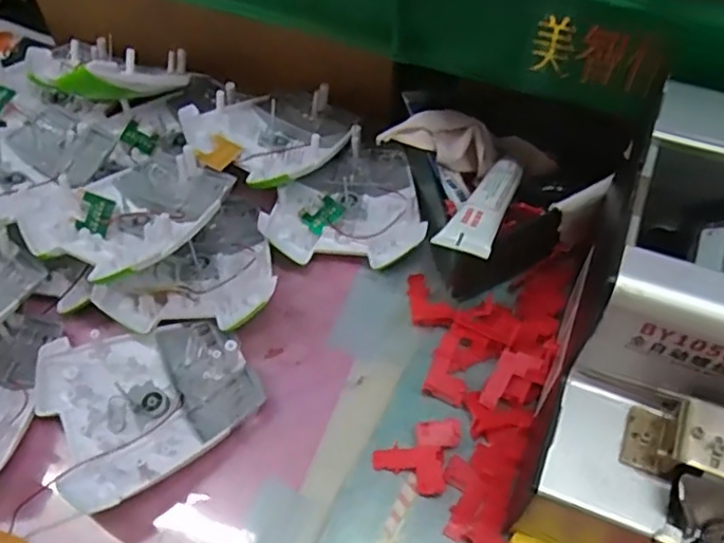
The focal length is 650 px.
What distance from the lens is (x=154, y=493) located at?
0.33 m

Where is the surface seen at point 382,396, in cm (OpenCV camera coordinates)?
(1.1, 7.0, 35.9)

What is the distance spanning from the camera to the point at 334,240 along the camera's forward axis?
40.4cm

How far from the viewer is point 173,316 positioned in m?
0.37

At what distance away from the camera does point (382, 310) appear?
0.39 meters

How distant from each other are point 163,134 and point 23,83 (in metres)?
0.11

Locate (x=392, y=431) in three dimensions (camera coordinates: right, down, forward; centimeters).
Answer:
(1.7, 8.6, 34.7)

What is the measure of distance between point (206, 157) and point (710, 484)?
1.064ft

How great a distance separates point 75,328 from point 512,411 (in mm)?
261

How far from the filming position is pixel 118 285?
0.38 m

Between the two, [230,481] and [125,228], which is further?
[125,228]

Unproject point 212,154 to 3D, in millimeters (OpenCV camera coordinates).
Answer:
(-95, -75, 413)

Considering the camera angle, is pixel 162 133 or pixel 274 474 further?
pixel 162 133

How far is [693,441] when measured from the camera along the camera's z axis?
0.780 ft

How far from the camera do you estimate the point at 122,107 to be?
0.46 m

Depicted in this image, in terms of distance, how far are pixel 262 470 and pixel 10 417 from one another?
0.13m

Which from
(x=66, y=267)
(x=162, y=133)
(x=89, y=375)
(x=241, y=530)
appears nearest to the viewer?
(x=241, y=530)

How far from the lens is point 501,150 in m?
0.41

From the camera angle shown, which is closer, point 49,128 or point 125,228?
point 125,228

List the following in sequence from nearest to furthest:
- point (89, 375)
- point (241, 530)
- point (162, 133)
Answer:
point (241, 530) < point (89, 375) < point (162, 133)

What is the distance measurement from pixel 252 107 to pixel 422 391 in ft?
0.77

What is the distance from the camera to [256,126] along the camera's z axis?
1.457 ft

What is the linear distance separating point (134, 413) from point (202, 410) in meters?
0.04
